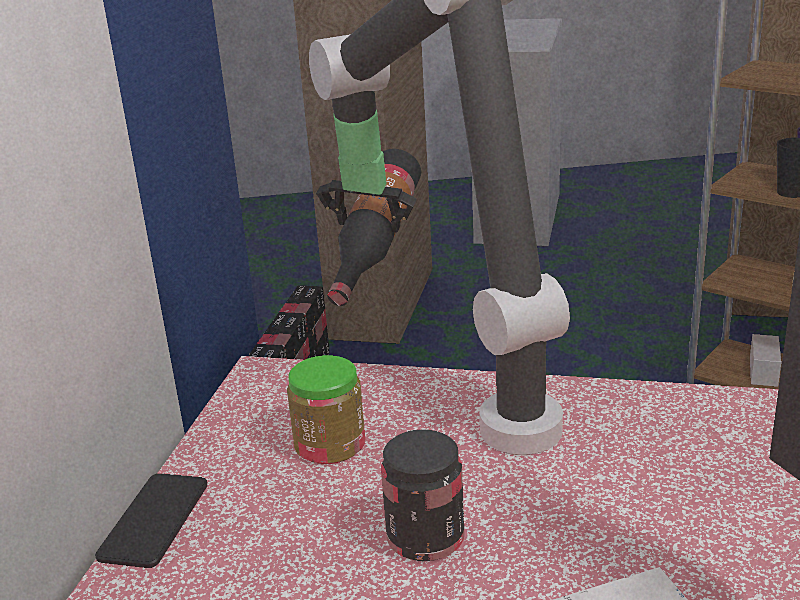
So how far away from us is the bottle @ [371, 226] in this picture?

141.3 centimeters

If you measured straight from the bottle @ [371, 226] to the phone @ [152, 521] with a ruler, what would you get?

54.7 centimeters

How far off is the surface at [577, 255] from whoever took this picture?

334.4 centimeters

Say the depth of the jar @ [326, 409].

110.5 centimeters

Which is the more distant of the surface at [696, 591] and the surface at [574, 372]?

the surface at [574, 372]

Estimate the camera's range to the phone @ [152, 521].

105.6 centimeters

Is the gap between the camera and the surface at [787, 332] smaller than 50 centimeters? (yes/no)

no

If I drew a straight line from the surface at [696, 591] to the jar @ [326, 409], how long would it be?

43.4 centimeters

